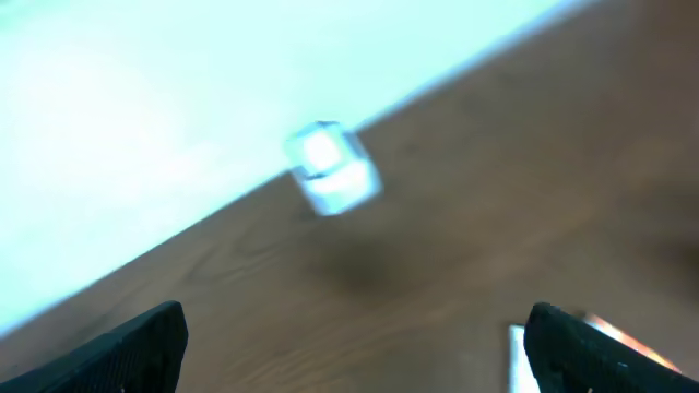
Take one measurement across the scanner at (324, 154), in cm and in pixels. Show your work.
Physical span ≈ 14.5 cm
Endpoints: (307, 125), (355, 208)
Apparent span = √((355 − 307)² + (208 − 125)²) = 96 px
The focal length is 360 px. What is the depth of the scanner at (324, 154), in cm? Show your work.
Depth = focal length × physical span / apparent span = 360 × 14.5 / 96 = 54.4 cm
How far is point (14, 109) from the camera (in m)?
0.386
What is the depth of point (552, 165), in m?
0.511
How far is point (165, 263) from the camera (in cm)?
56.4
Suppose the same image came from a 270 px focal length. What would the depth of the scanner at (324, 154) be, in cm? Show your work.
Depth = focal length × physical span / apparent span = 270 × 14.5 / 96 = 40.8 cm
